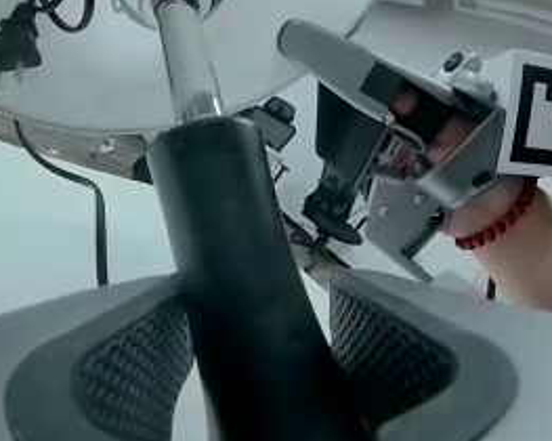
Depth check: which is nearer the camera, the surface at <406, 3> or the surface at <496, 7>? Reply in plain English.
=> The nearer to the camera, of the surface at <406, 3> and the surface at <496, 7>, is the surface at <496, 7>.
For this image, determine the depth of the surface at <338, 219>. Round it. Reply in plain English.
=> The z-distance from the camera to the surface at <338, 219> is 3.1 m.
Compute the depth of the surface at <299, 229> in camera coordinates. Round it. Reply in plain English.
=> The depth of the surface at <299, 229> is 3.3 m.
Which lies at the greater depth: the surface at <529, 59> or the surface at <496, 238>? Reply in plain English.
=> Of the surface at <529, 59> and the surface at <496, 238>, the one with the larger depth is the surface at <496, 238>.
